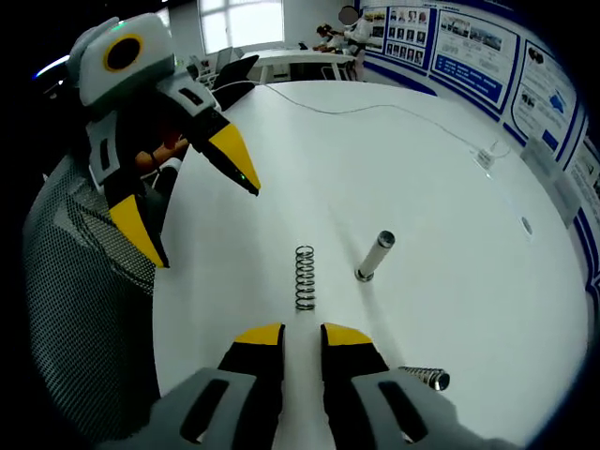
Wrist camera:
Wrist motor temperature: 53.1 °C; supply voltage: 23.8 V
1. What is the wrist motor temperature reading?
53.1 °C
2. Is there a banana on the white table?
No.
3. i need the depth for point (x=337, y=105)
38.1 cm.
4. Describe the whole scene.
A round-looking white tabletop fills most of the fisheye view, with a few small metal parts on it, including a coiled spring and a metal pin. Grippers with yellow tips show at the bottom and upper left. Behind the table are a bright window, another white table and a wall of blue and white posters.
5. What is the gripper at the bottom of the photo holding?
Nothing, as far as can be seen.
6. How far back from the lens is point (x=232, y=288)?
15.9 cm.
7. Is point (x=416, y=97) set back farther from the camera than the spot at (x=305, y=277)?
Yes.
